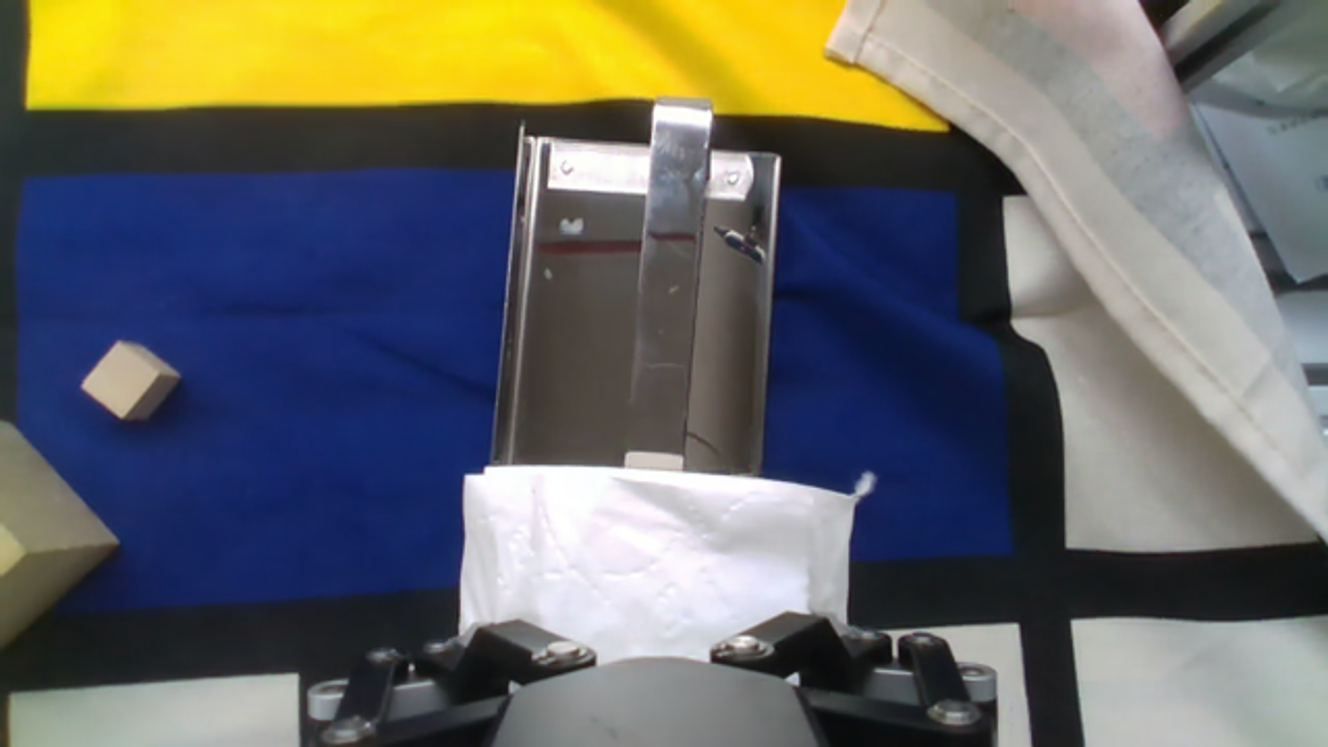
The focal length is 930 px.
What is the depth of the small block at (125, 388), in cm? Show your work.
Real size ~ 2.3 cm
Edges: (109, 409), (153, 354)
Size in pixels = sqrt((153 - 109)**2 + (409 - 354)**2) = 70 px
Distance = focal length * real size / size in pixels = 930 * 2.3 / 70 = 30.6 cm
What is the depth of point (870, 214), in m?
0.38
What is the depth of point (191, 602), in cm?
33.4
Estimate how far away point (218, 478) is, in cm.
34.1
